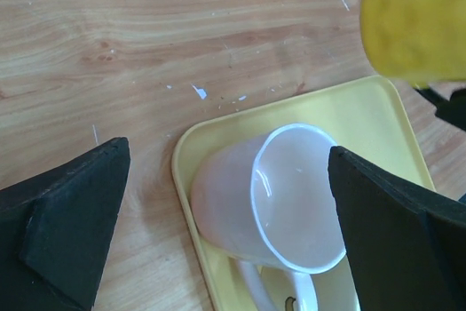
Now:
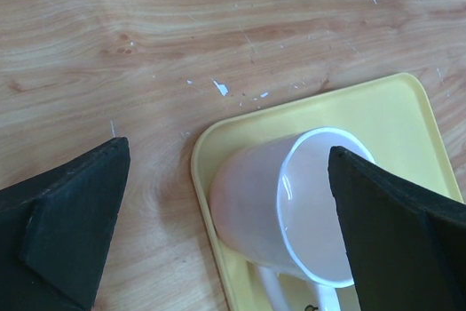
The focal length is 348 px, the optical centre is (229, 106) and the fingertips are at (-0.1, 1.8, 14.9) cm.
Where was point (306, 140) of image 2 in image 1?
[278, 136]
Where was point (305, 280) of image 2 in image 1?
[283, 269]
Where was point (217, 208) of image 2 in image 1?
[198, 206]
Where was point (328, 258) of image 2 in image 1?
[304, 244]
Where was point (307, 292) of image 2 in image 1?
[287, 284]
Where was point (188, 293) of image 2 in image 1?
[172, 291]
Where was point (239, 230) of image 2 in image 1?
[219, 226]
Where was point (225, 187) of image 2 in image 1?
[204, 185]
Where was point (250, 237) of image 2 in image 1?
[229, 231]
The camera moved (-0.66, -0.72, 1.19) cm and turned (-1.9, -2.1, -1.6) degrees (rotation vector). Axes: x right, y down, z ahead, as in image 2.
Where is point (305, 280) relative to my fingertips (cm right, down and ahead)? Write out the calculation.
In image 1: (283, 269)
Lens distortion: small
Corrected for the turn = (283, 269) rotated by (1.9, 2.1, 1.6) degrees = (291, 258)
Shift in y = 258 - 280 = -22 px
Pixels from centre = 258 - 106 = 152 px
Depth = (focal length × move down - pixels from centre × move ahead) / shift = (348 × (-0.72) - 152 × 1.19) / (-22) = (-250.56 - 180.88) / (-22) = -431.44 / (-22) = 19.6 cm
Right of the camera = (x - centre x) × depth / focal length = (305 - 229) × 19.6 / 348 = 4.3 cm
Down from the camera = (y - centre y) × depth / focal length = (280 - 106) × 19.6 / 348 = 9.8 cm
From the fingertips = (right, down, depth) - fingertips = (4.3, 9.8, 19.6) - (-0.1, 1.8, 14.9) = (4.4, 8.0, 4.7) cm
If I closed now, would that point be between the fingertips? no
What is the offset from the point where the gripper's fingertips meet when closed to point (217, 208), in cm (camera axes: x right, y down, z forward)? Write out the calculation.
In image 1: (198, 206)
Lens distortion: small
Corrected for the turn = (198, 206) rotated by (1.9, 2.1, 1.6) degrees = (208, 193)
Shift in y = 193 - 208 = -15 px
Pixels from centre = 193 - 106 = 87 px
Depth = (focal length × move down - pixels from centre × move ahead) / shift = (348 × (-0.72) - 87 × 1.19) / (-15) = (-250.56 - 103.53) / (-15) = -354.09 / (-15) = 23.6 cm
Right of the camera = (x - centre x) × depth / focal length = (217 - 229) × 23.6 / 348 = -0.8 cm
Down from the camera = (y - centre y) × depth / focal length = (208 - 106) × 23.6 / 348 = 6.9 cm
From the fingertips = (right, down, depth) - fingertips = (-0.8, 6.9, 23.6) - (-0.1, 1.8, 14.9) = (-0.7, 5.1, 8.7) cm
If I closed now, would that point be between the fingertips? no
